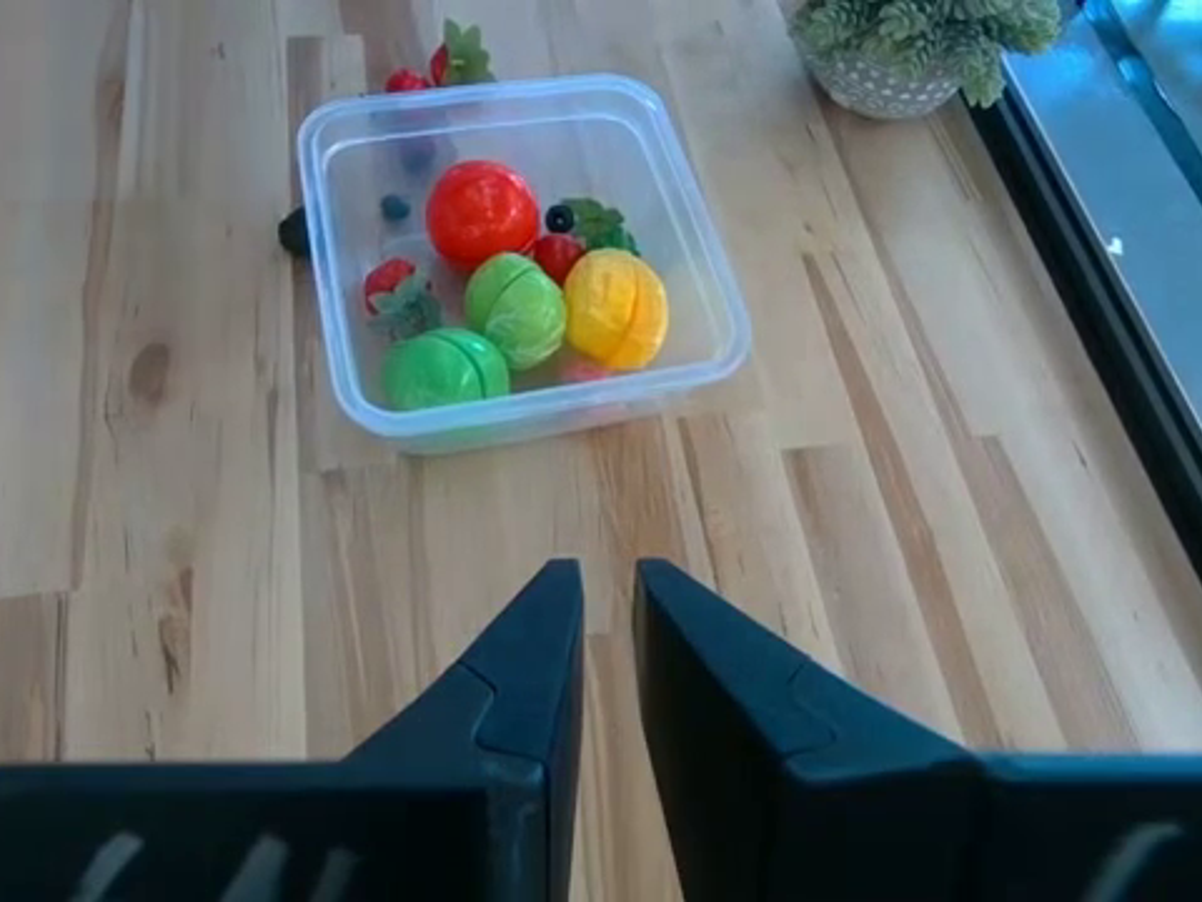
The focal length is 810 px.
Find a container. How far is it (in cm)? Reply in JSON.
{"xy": [579, 129], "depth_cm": 40.7}
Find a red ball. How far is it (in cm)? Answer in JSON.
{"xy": [484, 204], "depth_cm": 38.3}
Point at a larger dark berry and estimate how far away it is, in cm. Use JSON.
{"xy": [562, 221], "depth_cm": 40.1}
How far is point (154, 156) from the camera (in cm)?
45.8
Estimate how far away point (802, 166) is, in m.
0.497
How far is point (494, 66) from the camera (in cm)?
51.4
